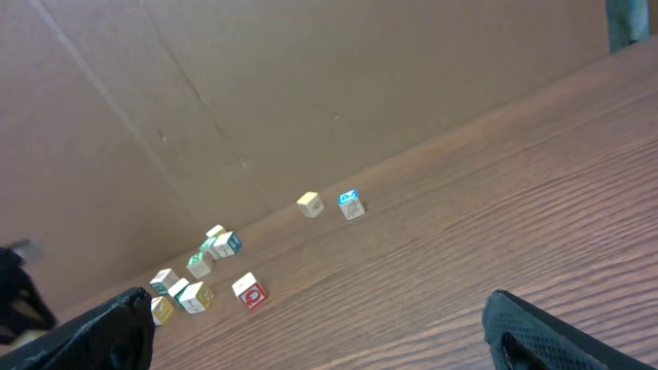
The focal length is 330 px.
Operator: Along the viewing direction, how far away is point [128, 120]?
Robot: 585 millimeters
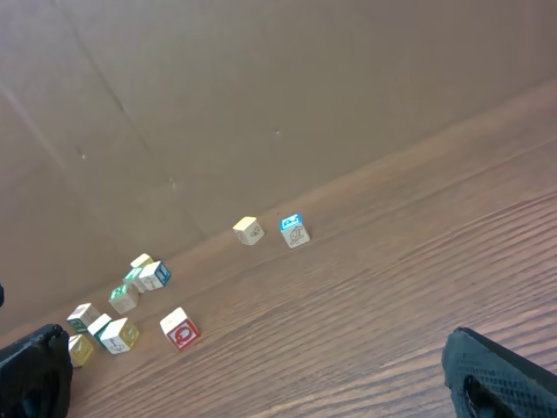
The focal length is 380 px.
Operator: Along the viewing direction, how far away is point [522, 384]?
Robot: 69 millimeters
